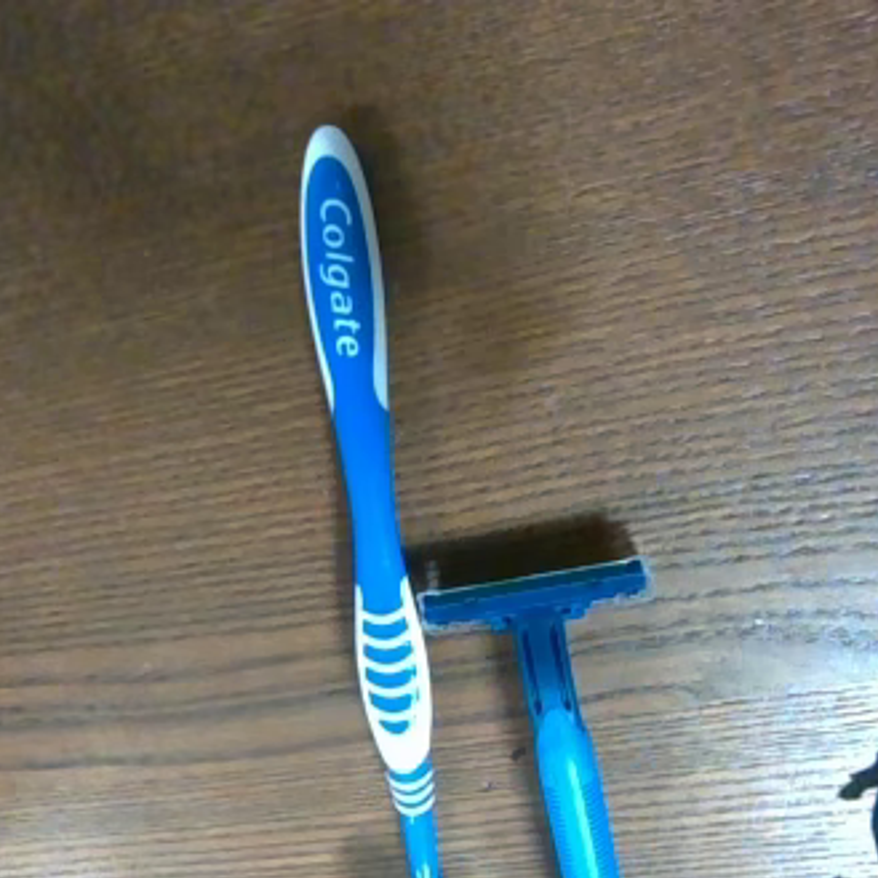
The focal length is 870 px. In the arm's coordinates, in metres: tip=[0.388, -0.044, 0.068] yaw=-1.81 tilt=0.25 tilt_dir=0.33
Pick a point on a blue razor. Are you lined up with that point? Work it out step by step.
Blue razor: pixel (527, 604)
Where the gripper would land: (443, 590)
Offset right in the image ≈ 0.015 m
Offset up in the image ≈ -0.002 m
Image right, in the arm's axes = (cos(yaw), sin(yaw)) = (cos(-1.81), sin(-1.81)) = (-0.237, -0.972)
Image up, in the arm's axes = (-sin(yaw), cos(yaw)) = (0.972, -0.237)
Move = offset right × image right + offset up × image up = 0.015 × (-0.237, -0.972) + (-0.002) × (0.972, -0.237) = (-0.005, -0.014) m
Goal = tip + move = (0.388, -0.044) + (-0.005, -0.014) = (0.383, -0.058) m
Distance to move = √((-0.005)² + (-0.014)²) = 0.015 m
Lined up (within 0.02 m)? 0.015 < 0.02, so yes
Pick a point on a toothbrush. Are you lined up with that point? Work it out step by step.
Toothbrush: pixel (385, 617)
Where the gripper would land: (443, 590)
Offset right in the image ≈ -0.010 m
Offset up in the image ≈ -0.005 m
Image right, in the arm's axes = (cos(yaw), sin(yaw)) = (cos(-1.81), sin(-1.81)) = (-0.237, -0.972)
Image up, in the arm's axes = (-sin(yaw), cos(yaw)) = (0.972, -0.237)
Move = offset right × image right + offset up × image up = -0.010 × (-0.237, -0.972) + (-0.005) × (0.972, -0.237) = (-0.002, 0.011) m
Goal = tip + move = (0.388, -0.044) + (-0.002, 0.011) = (0.386, -0.033) m
Distance to move = √((-0.002)² + 0.011²) = 0.011 m
Lined up (within 0.02 m)? 0.011 < 0.02, so yes
